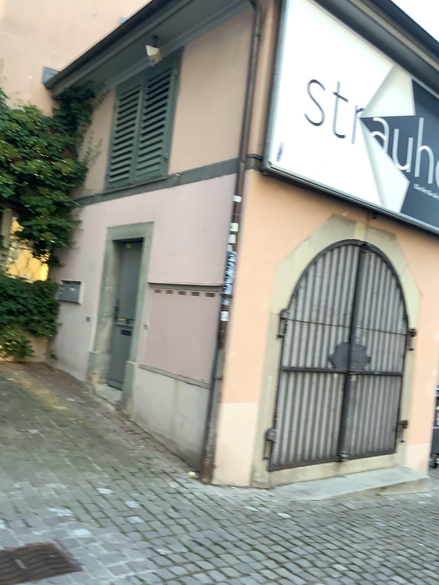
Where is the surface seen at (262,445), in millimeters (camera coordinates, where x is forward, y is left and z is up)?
(4965, -452, -1628)

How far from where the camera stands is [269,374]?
4977mm

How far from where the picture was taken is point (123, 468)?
4.14m

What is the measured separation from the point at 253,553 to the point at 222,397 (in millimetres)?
1526

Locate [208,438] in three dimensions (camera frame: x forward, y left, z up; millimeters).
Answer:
(4426, 96, -1389)

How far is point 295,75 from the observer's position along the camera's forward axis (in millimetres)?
4609

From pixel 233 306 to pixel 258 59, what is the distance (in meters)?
2.33

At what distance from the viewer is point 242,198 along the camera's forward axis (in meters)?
4.55

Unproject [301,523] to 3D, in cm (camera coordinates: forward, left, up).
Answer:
(386, -66, -188)

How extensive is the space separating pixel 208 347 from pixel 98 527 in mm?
1901

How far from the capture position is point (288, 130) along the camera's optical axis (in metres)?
4.60

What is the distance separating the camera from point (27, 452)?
157 inches

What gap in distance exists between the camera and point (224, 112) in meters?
4.95

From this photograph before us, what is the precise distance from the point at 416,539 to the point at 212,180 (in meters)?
3.62

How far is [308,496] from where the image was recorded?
464cm

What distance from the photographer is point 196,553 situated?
294cm

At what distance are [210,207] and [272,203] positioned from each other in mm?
610
